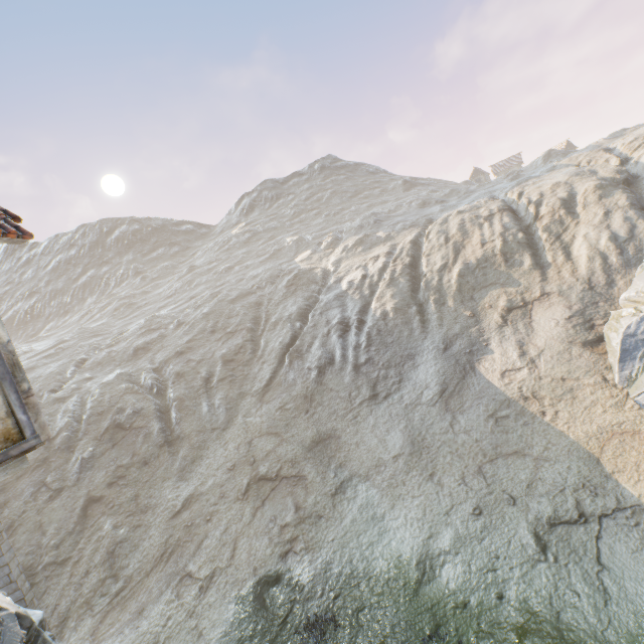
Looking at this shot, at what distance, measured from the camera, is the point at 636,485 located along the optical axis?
10430 mm

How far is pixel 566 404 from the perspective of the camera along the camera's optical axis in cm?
1424

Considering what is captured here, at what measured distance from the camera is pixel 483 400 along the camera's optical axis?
1655 centimetres

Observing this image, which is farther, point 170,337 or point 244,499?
point 170,337

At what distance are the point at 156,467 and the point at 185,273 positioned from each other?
5293 cm

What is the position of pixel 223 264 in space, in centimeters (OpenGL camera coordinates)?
(-1916, 1130, -6288)

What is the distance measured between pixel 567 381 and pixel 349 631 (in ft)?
44.6

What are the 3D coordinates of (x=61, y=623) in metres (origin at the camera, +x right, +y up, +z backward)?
(-11.37, -13.18, -14.08)

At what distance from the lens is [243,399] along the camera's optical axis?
80.3 feet

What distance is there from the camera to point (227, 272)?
5716cm

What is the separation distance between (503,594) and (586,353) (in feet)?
38.7

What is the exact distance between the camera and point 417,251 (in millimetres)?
35156

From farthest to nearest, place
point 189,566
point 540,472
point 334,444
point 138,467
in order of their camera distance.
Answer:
point 138,467
point 334,444
point 189,566
point 540,472

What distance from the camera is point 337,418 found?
19844 millimetres

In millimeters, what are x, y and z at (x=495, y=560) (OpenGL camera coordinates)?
(5563, -7660, -10320)

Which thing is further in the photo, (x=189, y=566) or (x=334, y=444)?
(x=334, y=444)

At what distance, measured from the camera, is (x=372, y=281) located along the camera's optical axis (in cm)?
3225

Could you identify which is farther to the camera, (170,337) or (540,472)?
(170,337)

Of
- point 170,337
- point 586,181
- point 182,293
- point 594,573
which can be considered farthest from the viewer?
point 182,293

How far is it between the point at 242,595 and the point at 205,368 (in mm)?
18986

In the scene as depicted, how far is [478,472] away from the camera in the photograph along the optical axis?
44.0 feet

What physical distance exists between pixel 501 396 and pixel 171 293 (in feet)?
186

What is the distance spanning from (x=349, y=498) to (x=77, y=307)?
87233 mm
